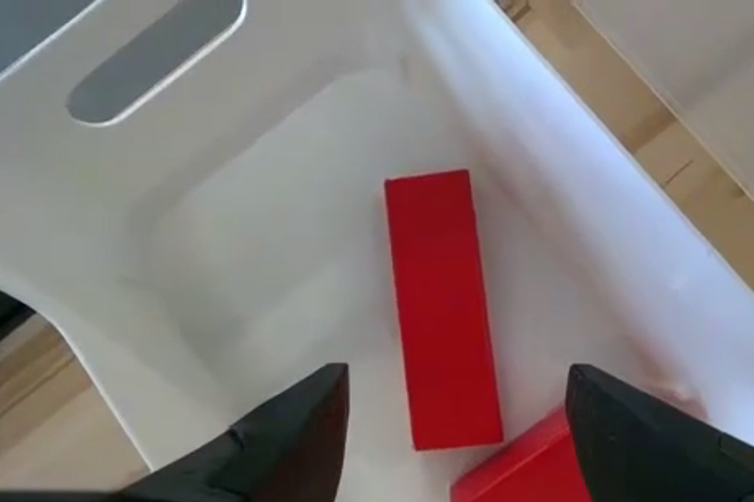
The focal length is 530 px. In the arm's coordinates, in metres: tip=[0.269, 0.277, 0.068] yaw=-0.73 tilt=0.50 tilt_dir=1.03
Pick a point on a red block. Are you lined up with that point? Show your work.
Red block: at (522, 494)
Going straight down, the gripper lands at: (471, 386)
Gap right in the image ≈ 0.015 m
Gap up in the image ≈ -0.031 m
Image right, in the arm's axes = (cos(yaw), sin(yaw)) = (cos(-0.73), sin(-0.73)) = (0.745, -0.667)
Image up, in the arm's axes = (-sin(yaw), cos(yaw)) = (0.667, 0.745)
Move = gap right × image right + gap up × image up = 0.015 × (0.745, -0.667) + (-0.031) × (0.667, 0.745) = (-0.010, -0.033) m
New position = tip + move = (0.269, 0.277) + (-0.010, -0.033) = (0.259, 0.244) m
Length of the move = √((-0.010)² + (-0.033)²) = 0.034 m
Lined up (within 0.02 m)? 0.034 ≥ 0.02, so no
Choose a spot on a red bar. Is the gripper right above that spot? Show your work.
Red bar: at (440, 306)
Going straight down, the gripper lands at: (471, 386)
Gap right in the image ≈ -0.010 m
Gap up in the image ≈ 0.026 m
Image right, in the arm's axes = (cos(yaw), sin(yaw)) = (cos(-0.73), sin(-0.73)) = (0.745, -0.667)
Image up, in the arm's axes = (-sin(yaw), cos(yaw)) = (0.667, 0.745)
Move = gap right × image right + gap up × image up = -0.010 × (0.745, -0.667) + 0.026 × (0.667, 0.745) = (0.010, 0.026) m
New position = tip + move = (0.269, 0.277) + (0.010, 0.026) = (0.279, 0.303) m
Length of the move = √(0.010² + 0.026²) = 0.028 m
Lined up (within 0.02 m)? 0.028 ≥ 0.02, so no
